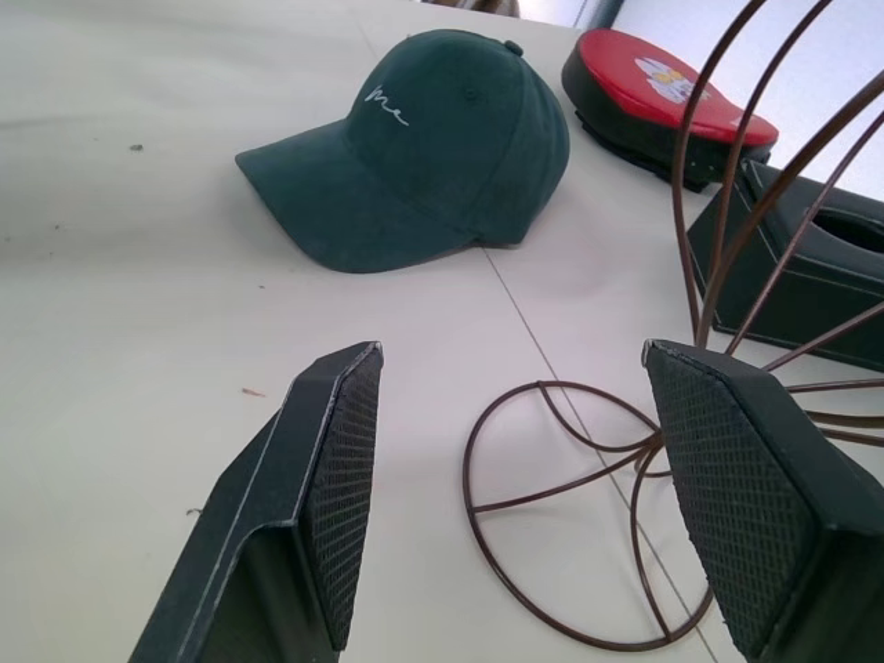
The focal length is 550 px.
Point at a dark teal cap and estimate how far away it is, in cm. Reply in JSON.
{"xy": [446, 158], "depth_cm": 36.7}
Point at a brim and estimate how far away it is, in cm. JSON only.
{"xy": [339, 213], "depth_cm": 36.7}
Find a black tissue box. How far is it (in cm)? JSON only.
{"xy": [830, 282], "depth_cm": 37.9}
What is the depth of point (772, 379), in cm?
7.6
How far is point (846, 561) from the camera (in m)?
0.06
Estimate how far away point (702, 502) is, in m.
0.08
